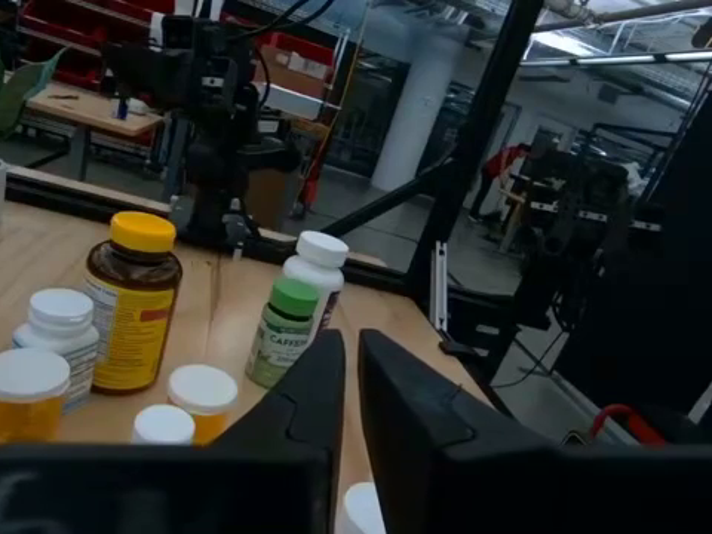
The photo places point (94, 417) at a depth of 33cm.
By my estimate, point (453, 445) is 6cm from the camera.
Along the camera's viewing axis, point (184, 422) is 27cm out.
